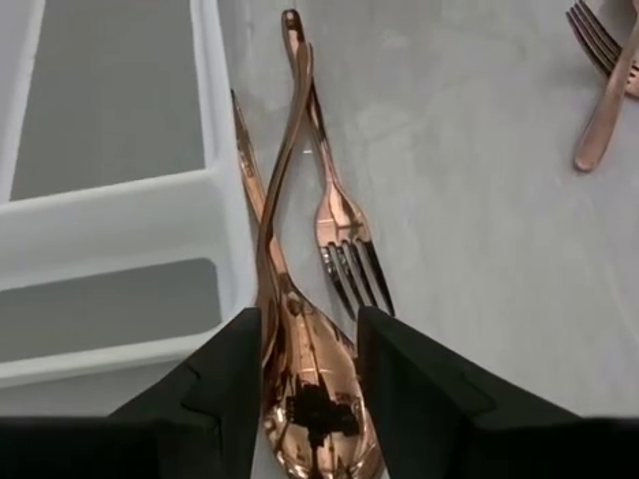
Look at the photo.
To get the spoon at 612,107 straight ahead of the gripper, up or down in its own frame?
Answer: Up
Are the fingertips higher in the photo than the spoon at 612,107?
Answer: No
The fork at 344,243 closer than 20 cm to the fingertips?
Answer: Yes
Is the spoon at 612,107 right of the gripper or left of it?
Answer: Right
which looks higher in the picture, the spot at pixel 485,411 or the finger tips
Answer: The finger tips
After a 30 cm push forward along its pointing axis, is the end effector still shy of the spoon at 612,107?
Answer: No
